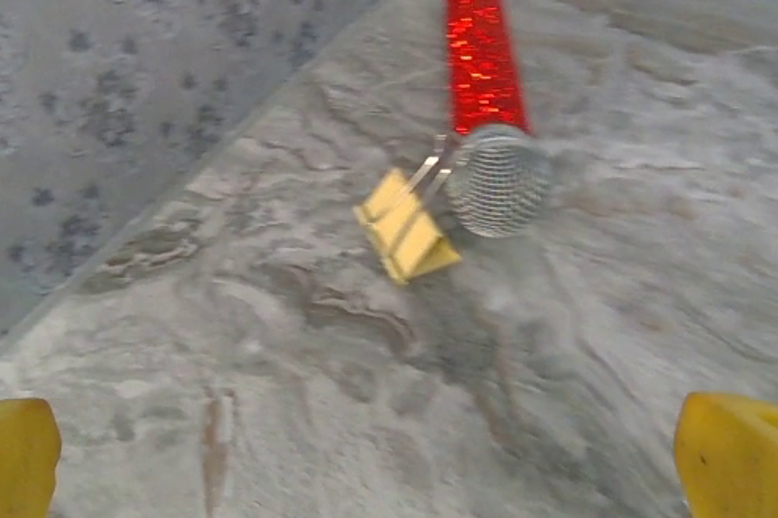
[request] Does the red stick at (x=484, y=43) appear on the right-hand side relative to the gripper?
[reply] Yes
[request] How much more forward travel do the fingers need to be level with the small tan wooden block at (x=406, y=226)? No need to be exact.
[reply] 18 cm
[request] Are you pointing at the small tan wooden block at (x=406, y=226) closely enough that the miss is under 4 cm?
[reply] No
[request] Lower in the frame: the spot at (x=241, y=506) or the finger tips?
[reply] The spot at (x=241, y=506)
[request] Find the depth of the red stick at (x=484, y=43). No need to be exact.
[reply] 35 cm
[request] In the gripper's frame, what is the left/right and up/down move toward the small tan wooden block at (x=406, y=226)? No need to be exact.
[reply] Right 2 cm; down 7 cm
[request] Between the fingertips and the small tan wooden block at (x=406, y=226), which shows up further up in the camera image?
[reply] The small tan wooden block at (x=406, y=226)
